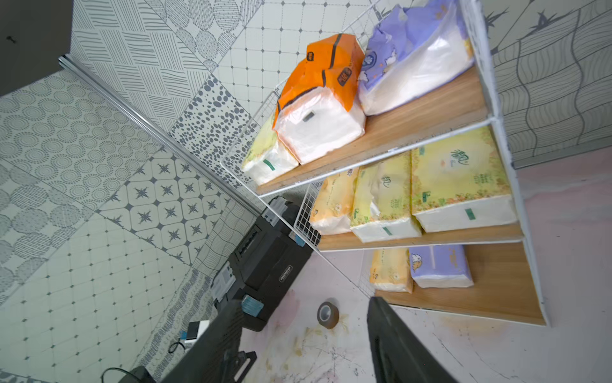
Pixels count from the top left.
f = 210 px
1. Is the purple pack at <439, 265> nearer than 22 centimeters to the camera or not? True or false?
false
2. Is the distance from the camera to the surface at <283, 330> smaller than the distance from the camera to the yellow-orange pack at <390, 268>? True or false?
false
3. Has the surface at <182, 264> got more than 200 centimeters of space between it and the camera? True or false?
false
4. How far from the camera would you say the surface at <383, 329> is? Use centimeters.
8.2 centimeters
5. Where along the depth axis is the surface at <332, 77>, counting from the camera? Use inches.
8.2 inches
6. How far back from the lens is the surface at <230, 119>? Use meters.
0.699 meters
